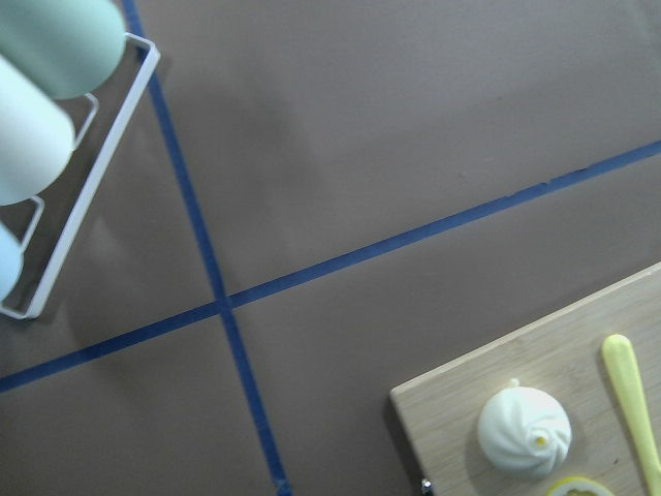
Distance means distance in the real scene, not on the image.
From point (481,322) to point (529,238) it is 7.6 cm.
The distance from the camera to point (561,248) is 37.1 cm.
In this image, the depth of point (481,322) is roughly 36.1 cm.
